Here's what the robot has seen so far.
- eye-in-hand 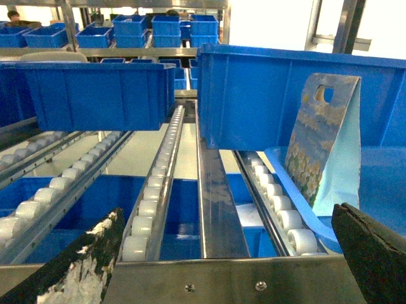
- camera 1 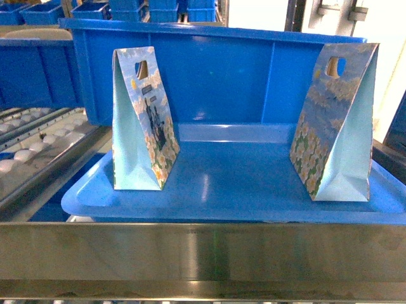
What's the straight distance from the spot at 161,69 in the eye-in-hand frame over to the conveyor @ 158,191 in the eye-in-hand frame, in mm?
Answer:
Approx. 383 mm.
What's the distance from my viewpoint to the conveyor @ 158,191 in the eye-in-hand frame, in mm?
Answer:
Approx. 372 mm.
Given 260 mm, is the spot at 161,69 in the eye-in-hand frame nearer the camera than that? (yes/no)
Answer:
No.
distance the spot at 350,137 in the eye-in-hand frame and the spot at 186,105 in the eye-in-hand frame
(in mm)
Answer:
Approx. 846 mm.
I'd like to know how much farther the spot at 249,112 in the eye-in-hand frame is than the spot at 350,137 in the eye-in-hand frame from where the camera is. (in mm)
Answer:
Approx. 179 mm.
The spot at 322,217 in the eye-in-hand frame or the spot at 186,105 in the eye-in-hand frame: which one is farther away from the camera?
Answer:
The spot at 186,105 in the eye-in-hand frame.
